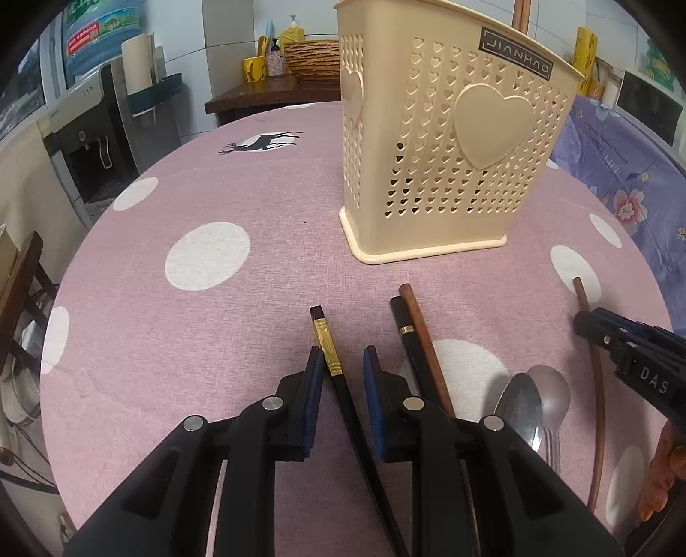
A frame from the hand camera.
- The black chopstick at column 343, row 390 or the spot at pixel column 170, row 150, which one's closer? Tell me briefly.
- The black chopstick at column 343, row 390, I think.
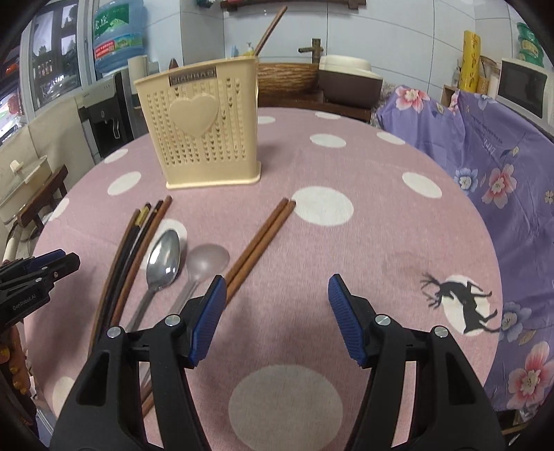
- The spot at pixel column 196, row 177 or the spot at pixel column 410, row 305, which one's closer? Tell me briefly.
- The spot at pixel column 410, row 305, I think.
